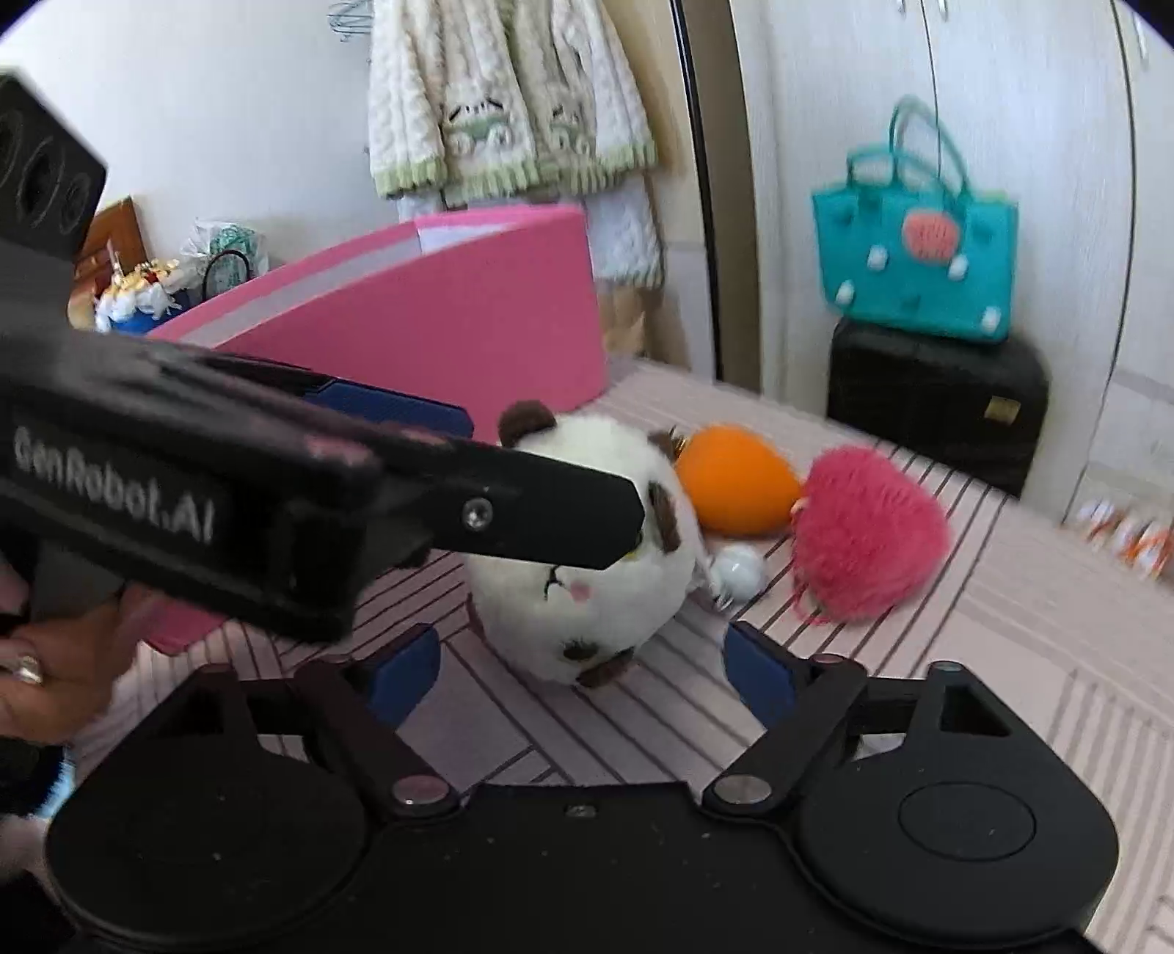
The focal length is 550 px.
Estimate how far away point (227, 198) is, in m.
1.027
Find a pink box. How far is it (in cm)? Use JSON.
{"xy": [470, 310], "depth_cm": 23.6}
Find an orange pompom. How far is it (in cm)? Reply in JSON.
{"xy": [743, 492], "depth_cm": 19.1}
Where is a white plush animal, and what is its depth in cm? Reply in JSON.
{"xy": [564, 624], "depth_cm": 13.5}
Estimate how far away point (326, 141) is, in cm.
112.2
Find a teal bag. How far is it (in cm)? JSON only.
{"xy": [923, 260], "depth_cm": 58.2}
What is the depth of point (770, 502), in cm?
19.1
